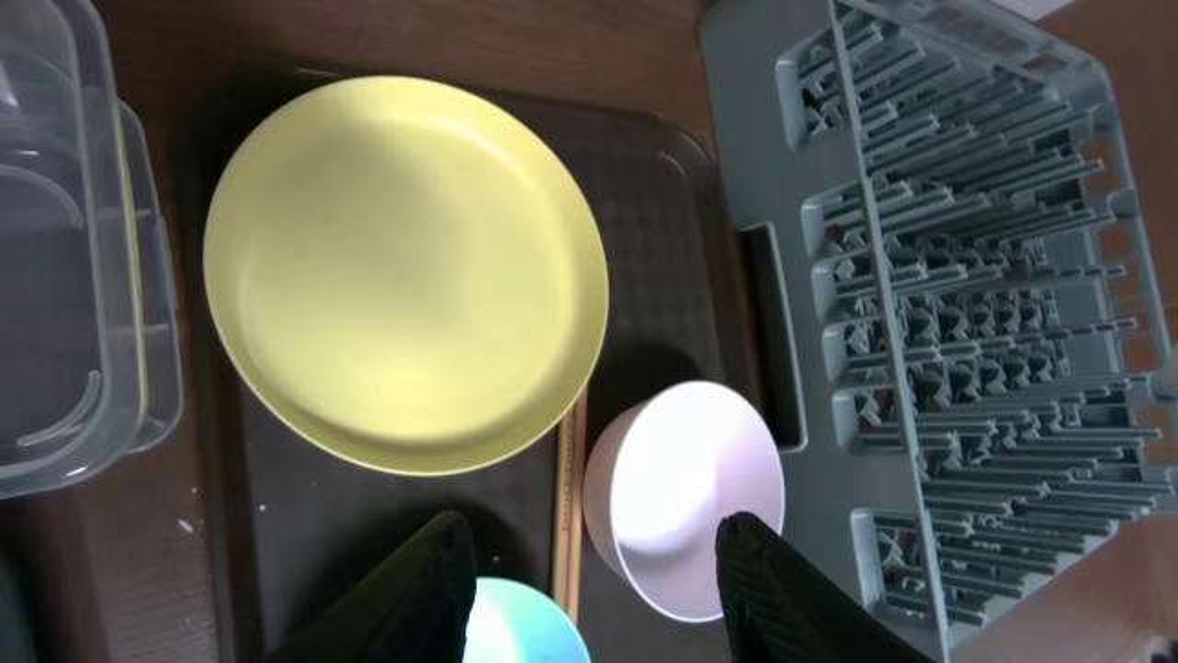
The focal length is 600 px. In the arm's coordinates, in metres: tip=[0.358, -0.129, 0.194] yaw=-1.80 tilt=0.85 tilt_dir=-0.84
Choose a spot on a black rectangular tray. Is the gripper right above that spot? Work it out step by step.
Black rectangular tray: at (313, 514)
Where the gripper would land: (338, 488)
Gap right in the picture ≈ -0.009 m
Gap up in the picture ≈ -0.011 m
Picture right, in the arm's axes = (cos(yaw), sin(yaw)) = (cos(-1.80), sin(-1.80)) = (-0.227, -0.974)
Picture up, in the arm's axes = (-sin(yaw), cos(yaw)) = (0.974, -0.227)
Move = gap right × picture right + gap up × picture up = -0.009 × (-0.227, -0.974) + (-0.011) × (0.974, -0.227) = (-0.009, 0.011) m
Goal = tip + move = (0.358, -0.129) + (-0.009, 0.011) = (0.349, -0.118) m
Distance to move = √((-0.009)² + 0.011²) = 0.014 m
Lined up (within 0.02 m)? 0.014 < 0.02, so yes
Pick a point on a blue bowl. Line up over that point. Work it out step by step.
Blue bowl: at (521, 632)
Where the gripper would land: (338, 488)
Gap right in the picture ≈ 0.082 m
Gap up in the picture ≈ -0.064 m
Picture right, in the arm's axes = (cos(yaw), sin(yaw)) = (cos(-1.80), sin(-1.80)) = (-0.227, -0.974)
Picture up, in the arm's axes = (-sin(yaw), cos(yaw)) = (0.974, -0.227)
Move = gap right × picture right + gap up × picture up = 0.082 × (-0.227, -0.974) + (-0.064) × (0.974, -0.227) = (-0.081, -0.065) m
Goal = tip + move = (0.358, -0.129) + (-0.081, -0.065) = (0.277, -0.194) m
Distance to move = √((-0.081)² + (-0.065)²) = 0.104 m
Lined up already (within 0.02 m)? 0.104 ≥ 0.02, so no
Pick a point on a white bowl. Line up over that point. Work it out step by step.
White bowl: at (685, 461)
Where the gripper would land: (338, 488)
Gap right in the picture ≈ 0.189 m
Gap up in the picture ≈ 0.013 m
Picture right, in the arm's axes = (cos(yaw), sin(yaw)) = (cos(-1.80), sin(-1.80)) = (-0.227, -0.974)
Picture up, in the arm's axes = (-sin(yaw), cos(yaw)) = (0.974, -0.227)
Move = gap right × picture right + gap up × picture up = 0.189 × (-0.227, -0.974) + 0.013 × (0.974, -0.227) = (-0.030, -0.187) m
Goal = tip + move = (0.358, -0.129) + (-0.030, -0.187) = (0.328, -0.316) m
Distance to move = √((-0.030)² + (-0.187)²) = 0.189 m
Lined up already (within 0.02 m)? 0.189 ≥ 0.02, so no
